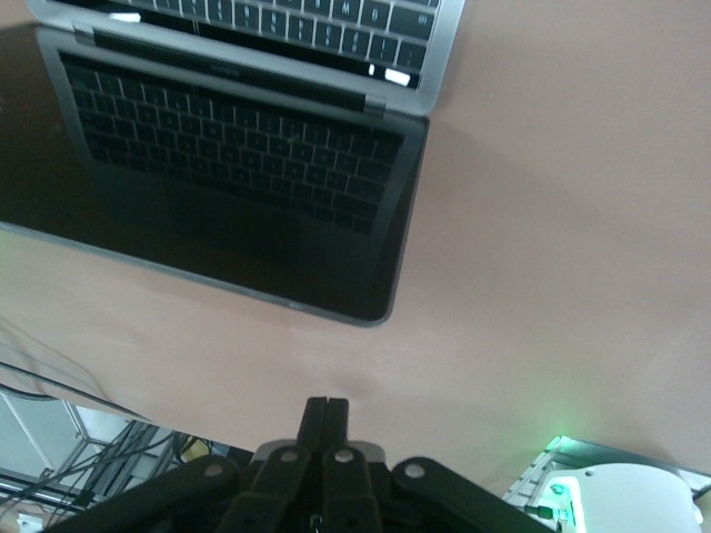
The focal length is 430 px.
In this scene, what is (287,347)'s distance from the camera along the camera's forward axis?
496 millimetres

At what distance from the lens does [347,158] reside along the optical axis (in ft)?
0.806

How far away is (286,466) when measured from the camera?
0.368 ft

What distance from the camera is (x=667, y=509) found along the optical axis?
1.525 feet

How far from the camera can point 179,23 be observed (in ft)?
0.956

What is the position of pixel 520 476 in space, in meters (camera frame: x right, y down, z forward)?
(0.219, 0.282, 0.576)

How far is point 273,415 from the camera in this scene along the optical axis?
0.594m

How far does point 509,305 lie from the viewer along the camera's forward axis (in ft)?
1.305

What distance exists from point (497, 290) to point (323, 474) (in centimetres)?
31.3

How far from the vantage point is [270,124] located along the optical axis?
265mm

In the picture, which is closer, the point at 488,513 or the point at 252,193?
the point at 488,513

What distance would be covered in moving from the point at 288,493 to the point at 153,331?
49.0cm

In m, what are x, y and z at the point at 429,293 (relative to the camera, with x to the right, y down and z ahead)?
(0.067, 0.024, 0.406)

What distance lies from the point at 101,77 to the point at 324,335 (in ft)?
1.007

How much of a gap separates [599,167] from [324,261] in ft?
0.770

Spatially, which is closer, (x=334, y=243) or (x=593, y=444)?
(x=334, y=243)

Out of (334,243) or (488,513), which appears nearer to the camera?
(488,513)

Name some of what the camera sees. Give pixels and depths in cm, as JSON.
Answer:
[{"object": "screen", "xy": [221, 166], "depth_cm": 23.1}]
